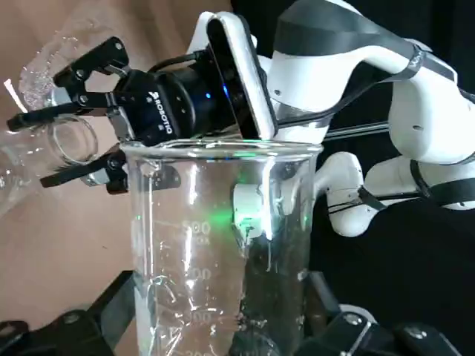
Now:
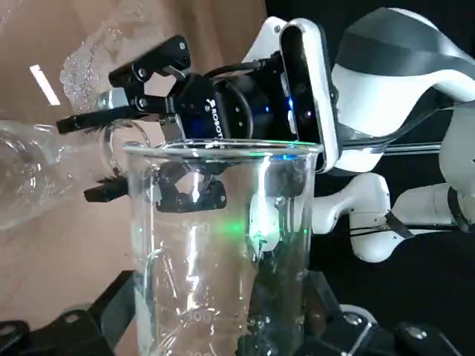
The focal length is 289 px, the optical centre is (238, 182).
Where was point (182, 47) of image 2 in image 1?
[119, 48]
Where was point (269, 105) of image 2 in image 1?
[209, 92]
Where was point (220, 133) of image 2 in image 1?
[166, 121]
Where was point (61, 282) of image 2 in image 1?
[41, 274]
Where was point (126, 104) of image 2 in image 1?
[68, 101]
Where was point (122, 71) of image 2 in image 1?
[63, 73]
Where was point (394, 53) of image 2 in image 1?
[321, 35]
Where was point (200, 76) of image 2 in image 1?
[140, 71]
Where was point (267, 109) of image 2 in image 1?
[208, 95]
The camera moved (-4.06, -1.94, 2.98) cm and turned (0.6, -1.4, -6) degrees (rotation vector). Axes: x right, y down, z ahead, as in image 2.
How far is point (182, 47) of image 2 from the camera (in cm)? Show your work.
Same point in image 1: (119, 48)
Lens distortion: small
Corrected for the turn = (119, 48) rotated by (-0.6, 1.4, 6) degrees = (142, 42)
Parallax in x = 142 - 182 = -40 px
Pixels from centre = 142 - 238 = -96 px
Depth = (focal length * move right - pixels from centre * move ahead) / parallax = (289 * (-4.06) - (-96) * 2.98) / (-40) = (-1173.34 - (-286.08)) / (-40) = -887.26 / (-40) = 22.2 cm
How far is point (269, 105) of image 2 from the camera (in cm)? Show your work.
Same point in image 1: (209, 92)
Lens distortion: small
Corrected for the turn = (209, 92) rotated by (-0.6, 1.4, 6) degrees = (226, 93)
Parallax in x = 226 - 269 = -43 px
Pixels from centre = 226 - 238 = -12 px
Depth = (focal length * move right - pixels from centre * move ahead) / parallax = (289 * (-4.06) - (-12) * 2.98) / (-43) = (-1173.34 - (-35.76)) / (-43) = -1137.58 / (-43) = 26.5 cm
